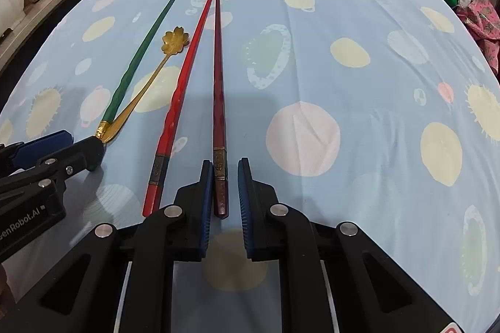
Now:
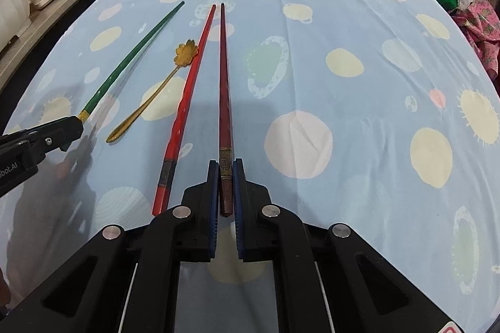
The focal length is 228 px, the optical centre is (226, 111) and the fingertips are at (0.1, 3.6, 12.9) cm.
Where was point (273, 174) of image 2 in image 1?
[275, 172]
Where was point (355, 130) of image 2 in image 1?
[363, 124]
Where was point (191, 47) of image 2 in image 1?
[180, 34]
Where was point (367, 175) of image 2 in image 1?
[377, 172]
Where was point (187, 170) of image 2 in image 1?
[181, 166]
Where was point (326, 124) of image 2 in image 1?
[332, 116]
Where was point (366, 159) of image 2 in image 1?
[375, 155]
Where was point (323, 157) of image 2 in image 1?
[331, 152]
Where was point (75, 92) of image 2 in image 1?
[65, 84]
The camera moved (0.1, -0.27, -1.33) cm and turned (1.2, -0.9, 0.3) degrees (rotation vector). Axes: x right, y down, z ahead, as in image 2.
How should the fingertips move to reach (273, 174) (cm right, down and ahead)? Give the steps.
In image 1: (275, 172)
Lens distortion: small
Without the rotation = (275, 172) rotated by (-1.2, 0.9, -0.3) degrees = (279, 177)
Disparity in x = 279 - 273 = 6 px, too small to triangulate
Depth ~ 13.4 cm
Right of the camera ~ 2.9 cm
Down from the camera ~ 3.9 cm
From the fingertips = (right, down, depth) - fingertips = (2.9, 3.9, 13.4) - (0.1, 3.6, 12.9) = (2.8, 0.3, 0.5) cm
Between the fingers? maybe
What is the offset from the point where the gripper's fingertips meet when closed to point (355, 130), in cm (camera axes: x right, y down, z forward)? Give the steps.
In image 1: (363, 124)
Lens distortion: too large to triangulate
Depth ~ 13.7 cm
Right of the camera ~ 8.8 cm
Down from the camera ~ 1.3 cm
From the fingertips = (right, down, depth) - fingertips = (8.8, 1.3, 13.7) - (0.1, 3.6, 12.9) = (8.7, -2.3, 0.8) cm
Between the fingers? no
